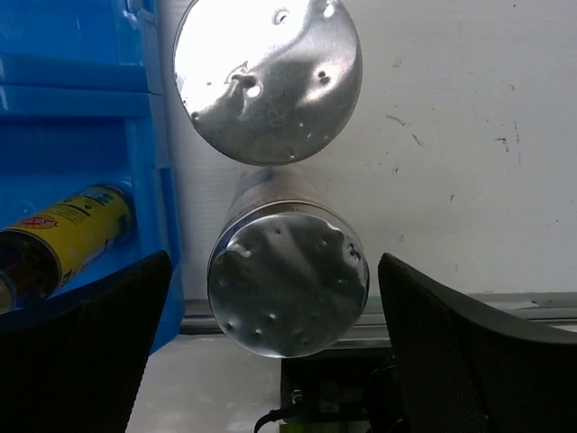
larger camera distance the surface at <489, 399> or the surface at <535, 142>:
surface at <535, 142>
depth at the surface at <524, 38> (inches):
10
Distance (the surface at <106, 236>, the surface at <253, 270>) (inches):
5
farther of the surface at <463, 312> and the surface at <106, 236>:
surface at <106, 236>
